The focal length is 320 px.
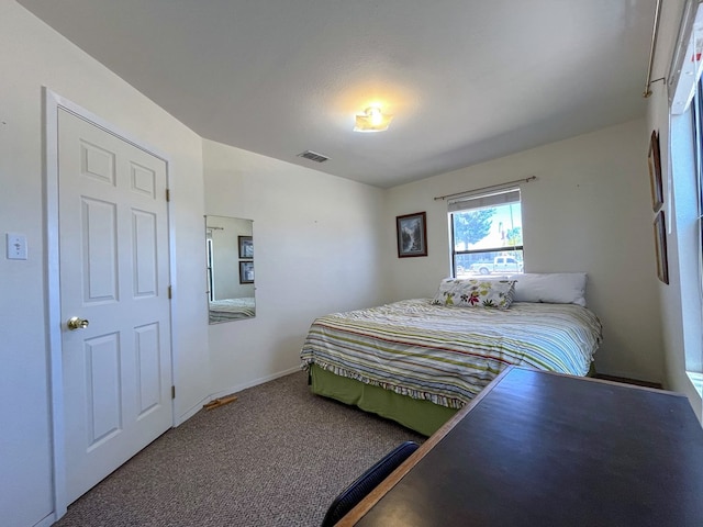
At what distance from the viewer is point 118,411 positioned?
1.90m

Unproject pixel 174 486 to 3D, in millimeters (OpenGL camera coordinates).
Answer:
(-941, -1186, -1694)

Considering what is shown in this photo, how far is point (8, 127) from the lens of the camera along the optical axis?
4.53ft

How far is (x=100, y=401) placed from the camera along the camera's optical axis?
1793 mm

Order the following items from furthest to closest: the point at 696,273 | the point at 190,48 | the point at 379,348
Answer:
1. the point at 379,348
2. the point at 190,48
3. the point at 696,273

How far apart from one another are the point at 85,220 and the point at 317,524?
6.40 ft

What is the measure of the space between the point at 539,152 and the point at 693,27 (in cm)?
252

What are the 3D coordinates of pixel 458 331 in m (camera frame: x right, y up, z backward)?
(0.70, -0.44, -2.09)

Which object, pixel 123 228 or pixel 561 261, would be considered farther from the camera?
pixel 561 261

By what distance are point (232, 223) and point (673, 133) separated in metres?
3.09

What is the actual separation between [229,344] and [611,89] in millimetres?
3703

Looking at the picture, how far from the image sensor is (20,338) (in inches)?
55.1

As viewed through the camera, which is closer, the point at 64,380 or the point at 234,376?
the point at 64,380

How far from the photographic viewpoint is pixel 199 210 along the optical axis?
2.80 m

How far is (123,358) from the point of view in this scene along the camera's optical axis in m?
1.96

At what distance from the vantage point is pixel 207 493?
5.38ft

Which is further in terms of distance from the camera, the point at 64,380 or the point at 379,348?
the point at 379,348

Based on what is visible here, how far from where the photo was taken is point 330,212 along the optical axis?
4062 millimetres

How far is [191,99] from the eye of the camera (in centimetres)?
225

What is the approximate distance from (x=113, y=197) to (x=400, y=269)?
11.6 ft

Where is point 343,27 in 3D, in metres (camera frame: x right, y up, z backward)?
(-0.04, 1.21, -1.64)

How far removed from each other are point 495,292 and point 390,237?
78.1 inches

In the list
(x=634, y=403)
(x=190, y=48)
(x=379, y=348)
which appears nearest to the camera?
(x=634, y=403)
